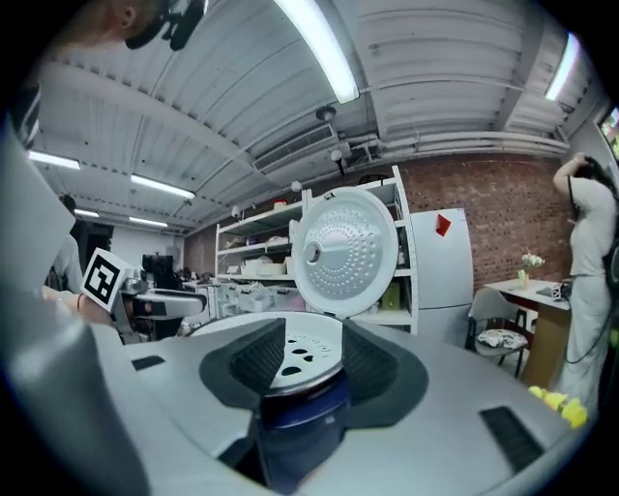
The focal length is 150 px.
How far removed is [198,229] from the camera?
4.24m

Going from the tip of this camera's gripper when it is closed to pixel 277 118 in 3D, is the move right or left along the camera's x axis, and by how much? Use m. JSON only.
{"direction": "left", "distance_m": 0.427}

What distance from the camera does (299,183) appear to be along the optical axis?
175.7 centimetres

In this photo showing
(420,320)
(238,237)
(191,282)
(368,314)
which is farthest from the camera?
(191,282)

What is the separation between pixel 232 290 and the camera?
1.88 meters

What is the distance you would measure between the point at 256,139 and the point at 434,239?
6.979 ft

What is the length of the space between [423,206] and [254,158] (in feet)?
8.34

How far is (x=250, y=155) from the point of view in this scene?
196.2 cm

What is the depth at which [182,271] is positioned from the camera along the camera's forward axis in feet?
12.43

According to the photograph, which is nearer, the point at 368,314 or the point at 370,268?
the point at 370,268

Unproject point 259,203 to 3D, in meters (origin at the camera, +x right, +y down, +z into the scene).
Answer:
(-1.135, -0.949, 2.936)

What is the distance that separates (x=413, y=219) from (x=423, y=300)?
0.69 m

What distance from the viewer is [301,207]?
1699mm

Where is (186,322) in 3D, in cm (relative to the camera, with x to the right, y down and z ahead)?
(-242.2, 140.5, 209.2)

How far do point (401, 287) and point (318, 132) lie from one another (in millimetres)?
2048

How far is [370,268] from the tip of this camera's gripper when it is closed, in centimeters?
17.5

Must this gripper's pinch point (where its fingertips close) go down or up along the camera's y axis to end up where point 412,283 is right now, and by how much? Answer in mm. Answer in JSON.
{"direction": "down", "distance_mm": 229}

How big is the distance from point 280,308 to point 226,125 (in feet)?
7.73

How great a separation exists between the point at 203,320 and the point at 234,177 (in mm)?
2921

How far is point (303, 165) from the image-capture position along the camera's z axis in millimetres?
1920

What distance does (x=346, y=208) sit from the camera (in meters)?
0.30

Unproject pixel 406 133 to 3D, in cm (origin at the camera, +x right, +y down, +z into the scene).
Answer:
(133.4, -164.3, 154.5)

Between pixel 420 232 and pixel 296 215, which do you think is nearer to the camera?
pixel 420 232

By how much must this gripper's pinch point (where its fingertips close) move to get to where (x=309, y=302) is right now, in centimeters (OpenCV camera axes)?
(-0.2, 6.9, 21.2)

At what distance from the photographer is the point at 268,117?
4.480ft

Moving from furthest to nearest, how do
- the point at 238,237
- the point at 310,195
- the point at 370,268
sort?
the point at 238,237, the point at 310,195, the point at 370,268

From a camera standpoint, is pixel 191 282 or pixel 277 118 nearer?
pixel 277 118
